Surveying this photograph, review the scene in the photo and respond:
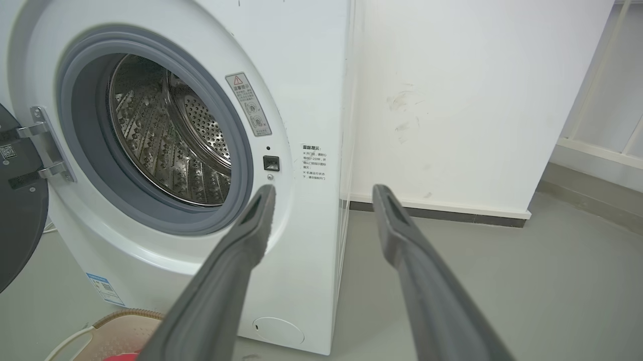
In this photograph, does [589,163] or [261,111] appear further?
[589,163]

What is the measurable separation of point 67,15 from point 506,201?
1215 millimetres

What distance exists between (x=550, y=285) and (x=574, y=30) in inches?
28.85

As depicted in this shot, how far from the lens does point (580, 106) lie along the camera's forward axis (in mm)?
1044

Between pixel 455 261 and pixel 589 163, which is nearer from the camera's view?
pixel 455 261

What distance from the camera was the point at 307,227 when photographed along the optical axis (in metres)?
0.366

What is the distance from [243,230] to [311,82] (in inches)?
8.70

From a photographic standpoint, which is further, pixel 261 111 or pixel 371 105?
pixel 371 105

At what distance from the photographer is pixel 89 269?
562 mm

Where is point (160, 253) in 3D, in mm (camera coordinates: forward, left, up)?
(498, 326, -155)

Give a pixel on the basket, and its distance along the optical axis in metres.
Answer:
(120, 326), 0.489 metres

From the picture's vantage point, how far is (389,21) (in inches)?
28.55

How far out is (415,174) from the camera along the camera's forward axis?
92.7 centimetres

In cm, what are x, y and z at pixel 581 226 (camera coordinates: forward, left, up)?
(93.4, -104.6, -19.7)

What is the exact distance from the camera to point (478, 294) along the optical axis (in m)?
0.684

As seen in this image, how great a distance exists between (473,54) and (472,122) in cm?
20.7

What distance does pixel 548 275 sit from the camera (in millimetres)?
741

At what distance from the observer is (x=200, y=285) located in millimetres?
65
